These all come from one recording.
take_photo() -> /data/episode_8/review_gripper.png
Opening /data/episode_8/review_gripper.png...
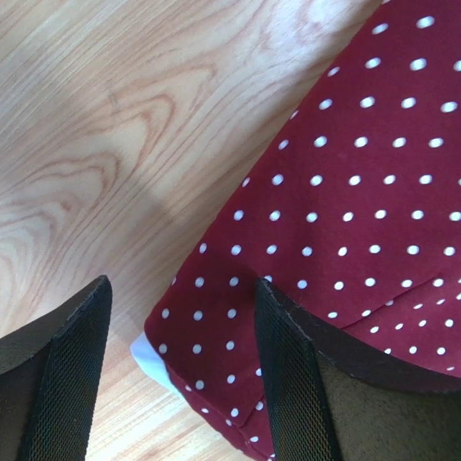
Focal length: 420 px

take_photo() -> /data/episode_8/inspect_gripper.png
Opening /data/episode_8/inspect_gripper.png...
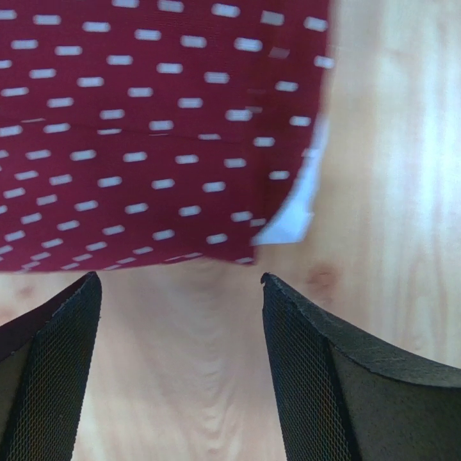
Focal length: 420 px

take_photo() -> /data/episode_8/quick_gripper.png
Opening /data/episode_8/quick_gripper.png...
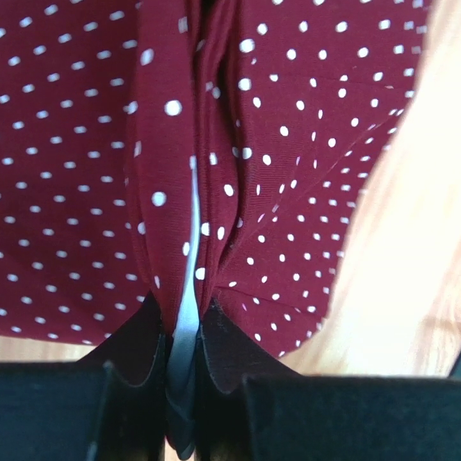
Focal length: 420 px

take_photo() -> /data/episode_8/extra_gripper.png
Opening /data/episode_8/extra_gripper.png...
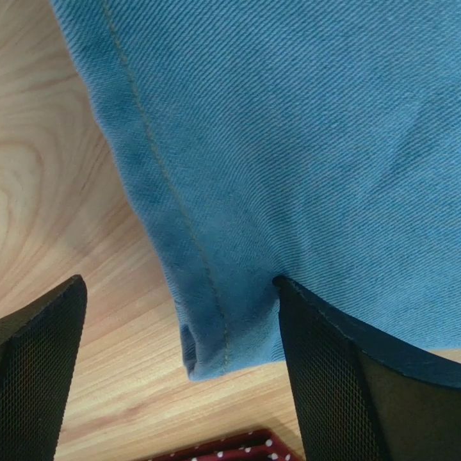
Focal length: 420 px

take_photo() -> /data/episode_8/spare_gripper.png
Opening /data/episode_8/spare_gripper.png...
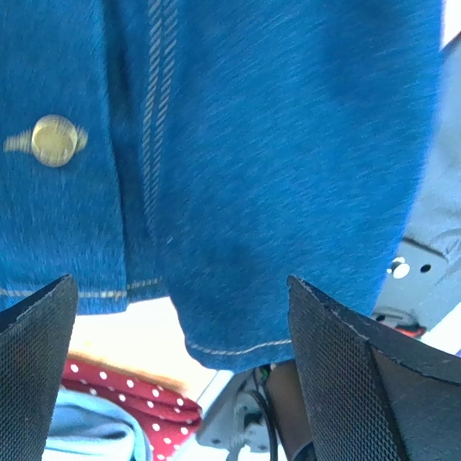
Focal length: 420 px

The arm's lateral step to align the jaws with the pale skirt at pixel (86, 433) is 52 millimetres left.
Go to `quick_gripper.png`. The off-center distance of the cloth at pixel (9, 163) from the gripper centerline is 81 millimetres left.
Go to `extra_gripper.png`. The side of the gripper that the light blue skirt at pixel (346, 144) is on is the right.
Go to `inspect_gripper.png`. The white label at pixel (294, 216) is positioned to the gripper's right.
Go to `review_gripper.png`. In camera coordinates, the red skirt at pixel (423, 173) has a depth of 153 millimetres.
